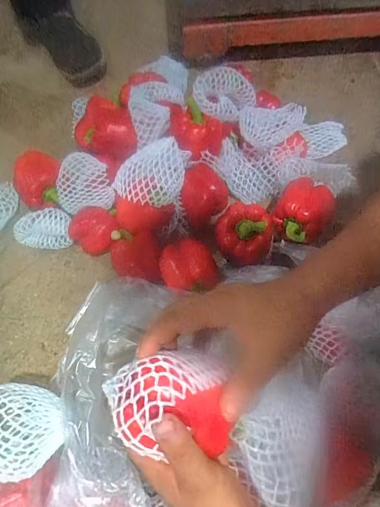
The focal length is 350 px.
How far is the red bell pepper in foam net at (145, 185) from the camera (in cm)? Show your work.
Edge pixels: (153, 141), (153, 230)
Real span ≈ 14.2 cm
Span in pixels = 230 − 141 = 89 px
Depth = focal length × real span ÷ span in pixels = 350 × 14.2 ÷ 89 = 55.8 cm
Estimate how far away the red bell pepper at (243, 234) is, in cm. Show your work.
Edge pixels: (242, 202), (242, 266)
Real span ≈ 10.8 cm
Span in pixels = 266 − 202 = 64 px
Depth = focal length × real span ÷ span in pixels = 350 × 10.8 ÷ 64 = 59.1 cm
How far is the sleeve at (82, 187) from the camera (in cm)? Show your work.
Edge pixels: (73, 152), (73, 215)
Real span ≈ 10.8 cm
Span in pixels = 215 − 152 = 63 px
Depth = focal length × real span ÷ span in pixels = 350 × 10.8 ÷ 63 = 60.0 cm
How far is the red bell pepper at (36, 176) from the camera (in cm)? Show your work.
Edge pixels: (36, 150), (36, 209)
Real span ≈ 10.6 cm
Span in pixels = 209 − 150 = 59 px
Depth = focal length × real span ÷ span in pixels = 350 × 10.6 ÷ 59 = 62.9 cm
